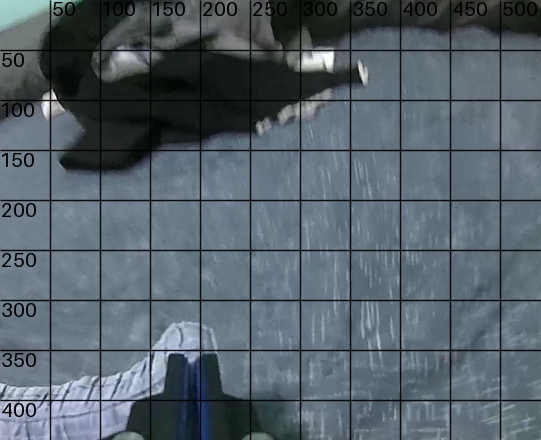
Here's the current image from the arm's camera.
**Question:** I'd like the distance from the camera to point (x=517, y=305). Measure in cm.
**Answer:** ~19.5 cm.

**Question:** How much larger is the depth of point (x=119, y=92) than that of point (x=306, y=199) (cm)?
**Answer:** ~14.0 cm.

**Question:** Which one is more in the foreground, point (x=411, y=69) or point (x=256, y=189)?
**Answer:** Point (x=256, y=189).

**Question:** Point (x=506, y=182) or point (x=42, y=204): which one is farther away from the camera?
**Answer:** Point (x=42, y=204).

